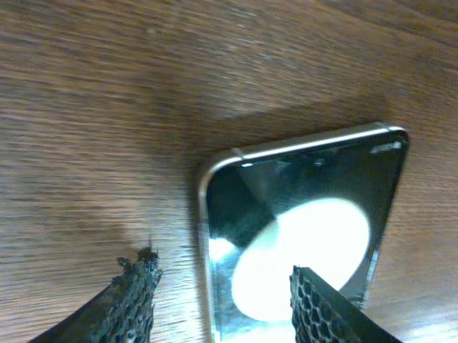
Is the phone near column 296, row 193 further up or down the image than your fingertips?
up
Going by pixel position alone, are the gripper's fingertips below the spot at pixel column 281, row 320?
no
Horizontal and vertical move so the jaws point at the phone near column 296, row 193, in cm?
right: 2.1; up: 2.6
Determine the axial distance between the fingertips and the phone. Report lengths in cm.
0.9
